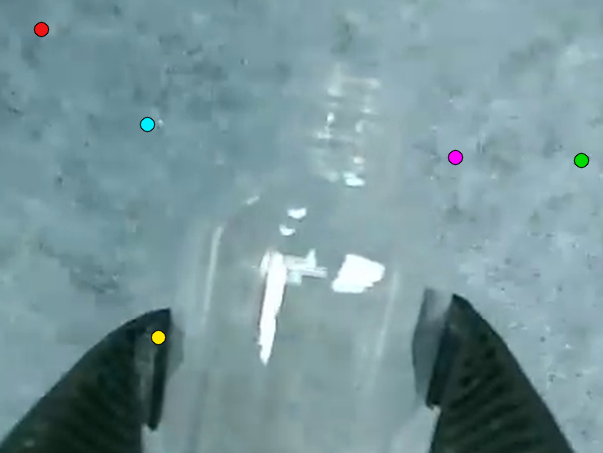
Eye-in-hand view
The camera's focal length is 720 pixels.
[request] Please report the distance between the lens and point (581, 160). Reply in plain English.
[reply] It's 147 mm away.
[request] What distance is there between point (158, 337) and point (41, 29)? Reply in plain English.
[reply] I get 64 mm.
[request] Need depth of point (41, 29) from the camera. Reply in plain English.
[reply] Roughly 135 mm.
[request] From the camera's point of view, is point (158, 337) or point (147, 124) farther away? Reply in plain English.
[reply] Farther: point (147, 124)
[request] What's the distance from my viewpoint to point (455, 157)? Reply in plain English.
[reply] Approximately 146 mm.
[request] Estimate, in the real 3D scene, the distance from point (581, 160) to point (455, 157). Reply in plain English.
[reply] Close to 26 mm.
